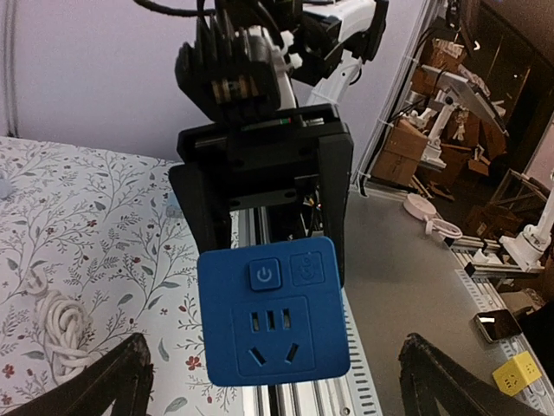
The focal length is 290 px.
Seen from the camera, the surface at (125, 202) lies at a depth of 19.7 in.
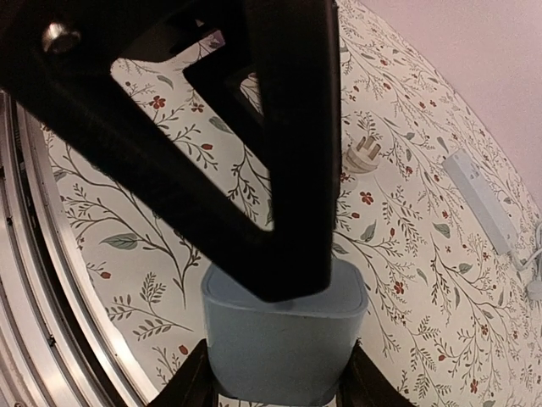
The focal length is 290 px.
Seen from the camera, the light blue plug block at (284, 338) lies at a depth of 2.5 in.
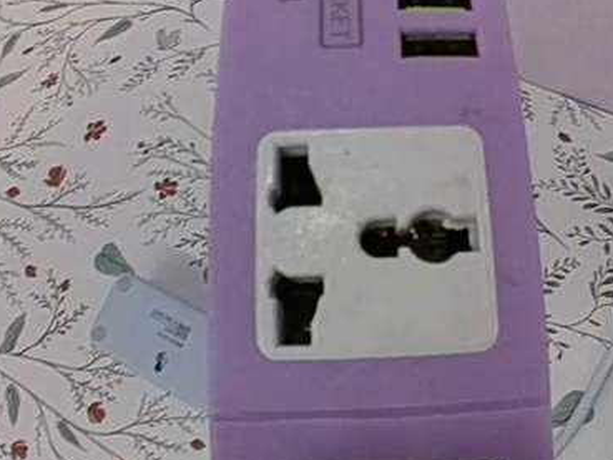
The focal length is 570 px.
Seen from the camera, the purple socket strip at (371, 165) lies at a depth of 3.2 in.
